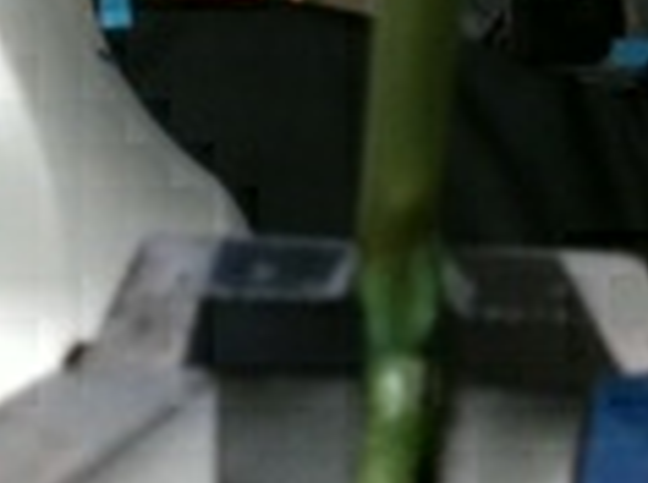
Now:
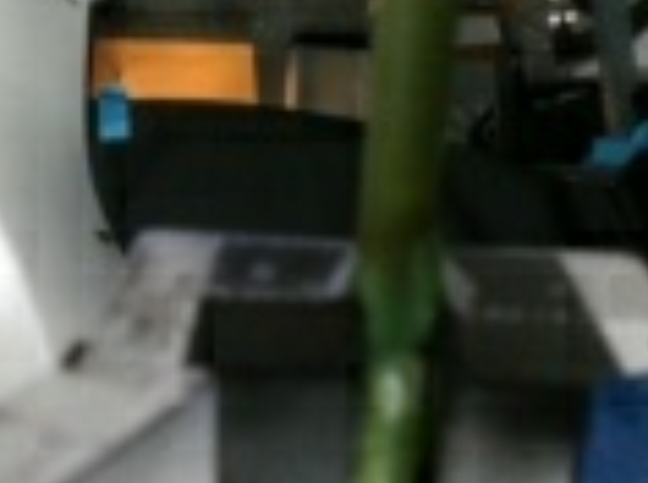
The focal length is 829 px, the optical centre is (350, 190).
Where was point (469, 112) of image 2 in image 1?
[481, 21]
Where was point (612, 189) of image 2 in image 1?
[629, 92]
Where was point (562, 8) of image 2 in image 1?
out of view
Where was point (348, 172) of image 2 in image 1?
[357, 68]
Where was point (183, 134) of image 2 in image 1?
[187, 24]
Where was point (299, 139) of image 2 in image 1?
[307, 32]
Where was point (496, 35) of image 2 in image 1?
out of view
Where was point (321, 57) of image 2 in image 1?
out of view
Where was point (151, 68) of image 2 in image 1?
out of view
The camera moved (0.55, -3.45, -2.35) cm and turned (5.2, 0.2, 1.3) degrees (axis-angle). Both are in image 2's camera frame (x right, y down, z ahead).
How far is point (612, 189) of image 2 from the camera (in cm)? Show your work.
Same point in image 1: (629, 92)
Lens distortion: small
Without the rotation = (629, 92) rotated by (-5.2, -0.2, -1.3) degrees = (622, 162)
Shift in y = 162 - 189 = -27 px
Pixels from centre = 162 - 190 = -28 px
Depth = (focal length · move down - pixels from centre · move ahead) / shift = (829 · (-3.45) - (-28) · (-2.35)) / (-27) = (-2860.05 - 65.8) / (-27) = -2925.85 / (-27) = 108.4 cm
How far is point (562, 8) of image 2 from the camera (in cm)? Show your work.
Same point in image 1: out of view, so can't triangulate
Depth ≈ 195.2 cm
